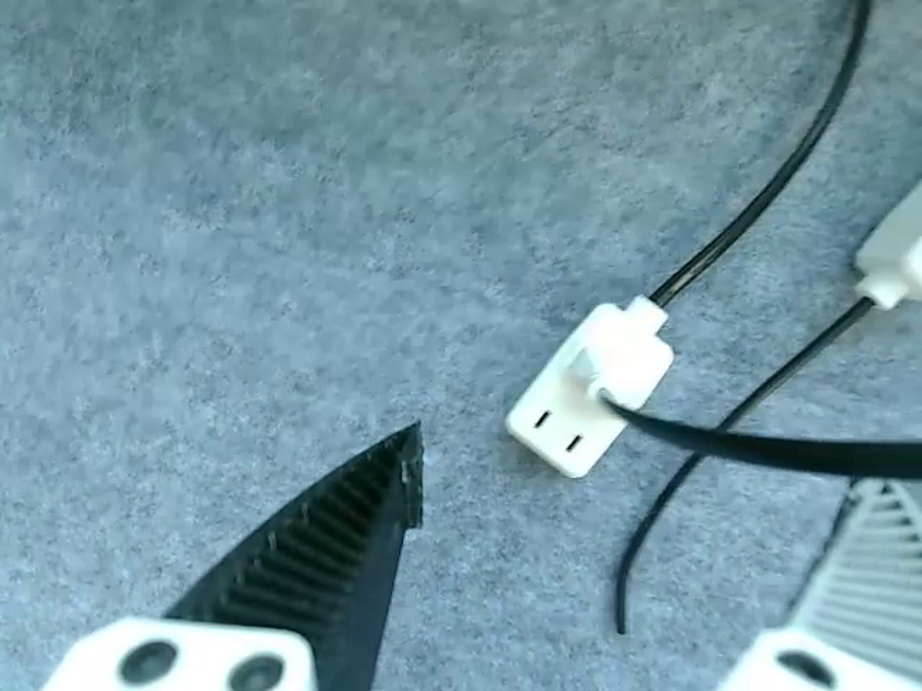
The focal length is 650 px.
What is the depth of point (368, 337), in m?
0.23
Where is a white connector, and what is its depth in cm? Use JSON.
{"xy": [888, 259], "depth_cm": 17.5}
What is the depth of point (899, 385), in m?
0.19
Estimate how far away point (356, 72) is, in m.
0.22
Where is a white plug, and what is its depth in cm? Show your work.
Position in the image: (615, 353)
Edge pixels: (540, 455), (655, 306)
Apparent size = sqrt((655 - 540)**2 + (455 - 306)**2) = 188 px
Actual size ~ 5.7 cm
Depth = focal length * actual size / apparent size = 650 * 5.7 / 188 = 19.7 cm
